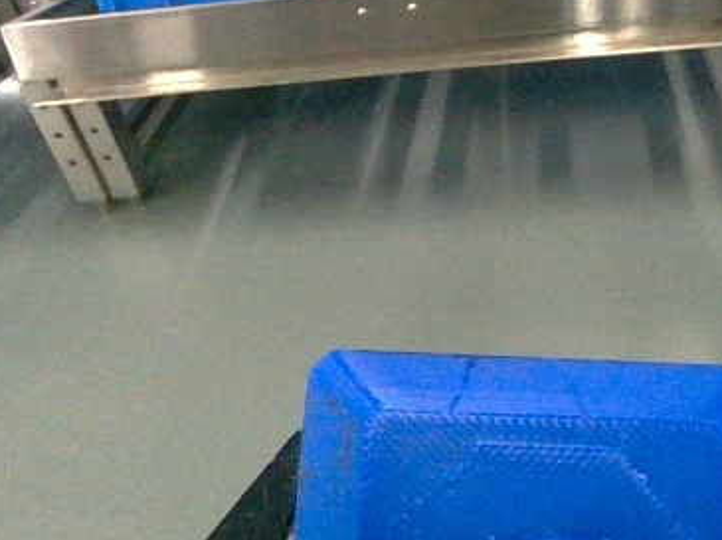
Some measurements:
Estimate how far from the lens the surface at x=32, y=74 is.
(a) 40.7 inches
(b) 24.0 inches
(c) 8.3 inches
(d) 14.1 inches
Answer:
a
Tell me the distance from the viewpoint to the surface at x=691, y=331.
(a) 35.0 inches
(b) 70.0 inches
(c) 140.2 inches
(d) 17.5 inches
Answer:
a
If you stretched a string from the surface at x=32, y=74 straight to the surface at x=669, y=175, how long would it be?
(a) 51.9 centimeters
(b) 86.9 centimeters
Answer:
b
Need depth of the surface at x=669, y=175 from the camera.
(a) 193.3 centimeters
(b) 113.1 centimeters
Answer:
b
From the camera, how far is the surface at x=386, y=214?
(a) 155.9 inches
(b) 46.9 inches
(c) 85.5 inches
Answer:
b
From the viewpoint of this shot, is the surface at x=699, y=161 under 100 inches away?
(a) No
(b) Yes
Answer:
b
